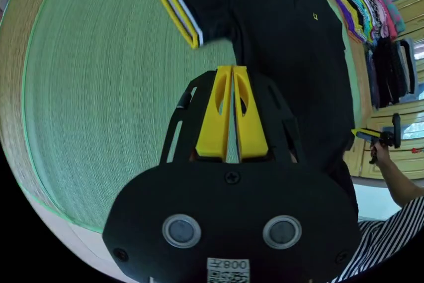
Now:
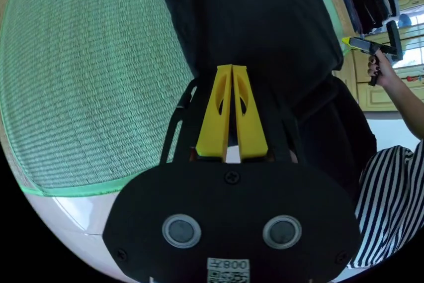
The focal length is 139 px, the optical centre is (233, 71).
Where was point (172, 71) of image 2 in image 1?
hidden
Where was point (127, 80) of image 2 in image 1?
hidden
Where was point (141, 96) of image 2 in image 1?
hidden
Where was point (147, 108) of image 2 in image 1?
hidden
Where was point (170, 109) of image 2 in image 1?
hidden
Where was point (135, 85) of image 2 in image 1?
hidden
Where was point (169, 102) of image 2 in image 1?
hidden
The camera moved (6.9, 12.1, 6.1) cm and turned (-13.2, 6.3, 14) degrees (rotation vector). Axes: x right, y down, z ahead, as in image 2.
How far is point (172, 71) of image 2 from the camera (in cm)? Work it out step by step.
In image 1: hidden, so can't triangulate
Estimated depth ≈ 16.5 cm
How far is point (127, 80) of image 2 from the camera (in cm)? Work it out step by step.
In image 1: hidden, so can't triangulate
Estimated depth ≈ 13.6 cm
